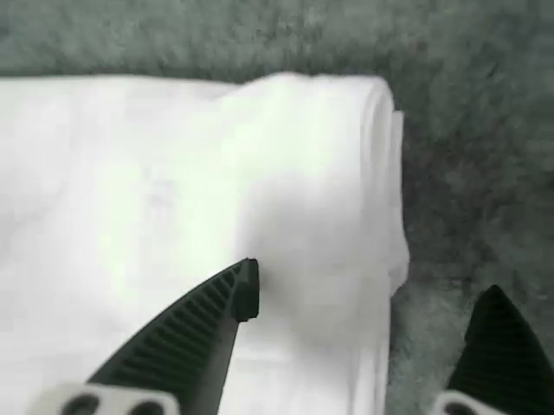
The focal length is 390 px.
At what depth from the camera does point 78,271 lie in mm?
156

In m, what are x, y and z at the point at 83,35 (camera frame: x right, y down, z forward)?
(-0.084, -0.072, 0.163)

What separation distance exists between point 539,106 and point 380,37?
6.3 cm

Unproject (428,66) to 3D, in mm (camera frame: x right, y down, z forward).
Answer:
(53, -53, 147)

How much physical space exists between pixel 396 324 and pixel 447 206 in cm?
4.9

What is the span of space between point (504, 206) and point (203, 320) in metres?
0.114

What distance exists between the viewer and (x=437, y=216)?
14.7cm

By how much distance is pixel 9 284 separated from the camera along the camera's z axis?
0.165 m

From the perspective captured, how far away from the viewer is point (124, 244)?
0.481 feet

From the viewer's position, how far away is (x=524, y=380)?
81mm

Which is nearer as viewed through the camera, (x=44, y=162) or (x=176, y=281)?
(x=176, y=281)

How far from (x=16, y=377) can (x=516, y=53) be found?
0.232 meters

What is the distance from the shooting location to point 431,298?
148 millimetres

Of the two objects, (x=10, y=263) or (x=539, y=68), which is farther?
(x=10, y=263)

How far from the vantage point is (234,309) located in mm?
112

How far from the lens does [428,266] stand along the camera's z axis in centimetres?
14.8

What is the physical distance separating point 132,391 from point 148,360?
11 mm

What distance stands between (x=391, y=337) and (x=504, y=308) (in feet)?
0.180

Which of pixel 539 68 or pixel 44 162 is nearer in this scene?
pixel 539 68

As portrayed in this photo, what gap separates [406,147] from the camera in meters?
0.148

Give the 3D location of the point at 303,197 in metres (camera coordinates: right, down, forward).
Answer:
(0.006, -0.003, 0.131)
